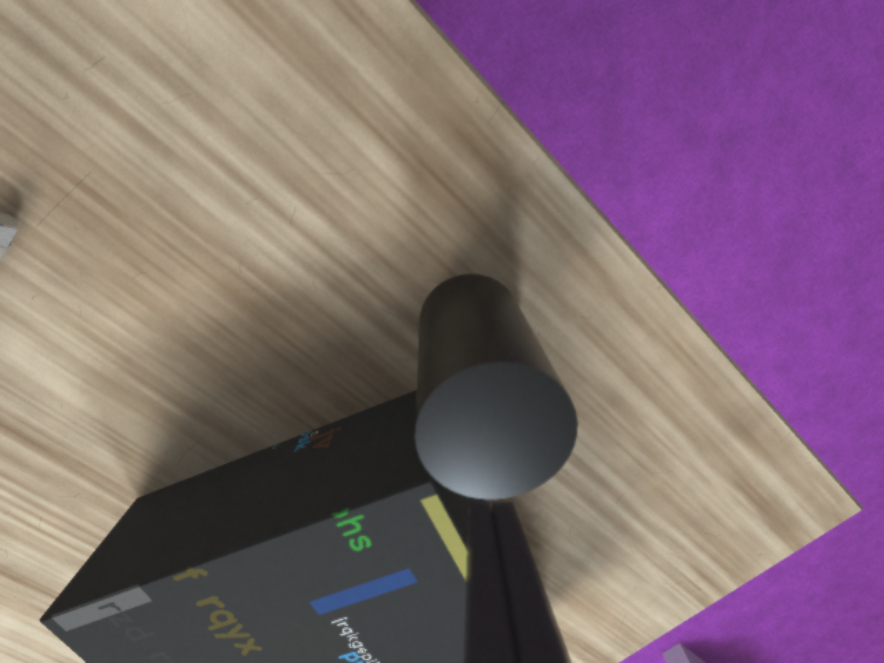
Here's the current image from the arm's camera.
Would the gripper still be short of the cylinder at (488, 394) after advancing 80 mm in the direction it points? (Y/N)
N
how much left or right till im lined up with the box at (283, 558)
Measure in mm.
67 to the left
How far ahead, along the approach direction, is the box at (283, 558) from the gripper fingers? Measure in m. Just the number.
0.060
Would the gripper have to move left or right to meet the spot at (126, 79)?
left
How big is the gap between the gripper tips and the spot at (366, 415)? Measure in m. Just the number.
0.141
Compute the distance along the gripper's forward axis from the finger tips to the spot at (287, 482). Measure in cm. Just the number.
9.0
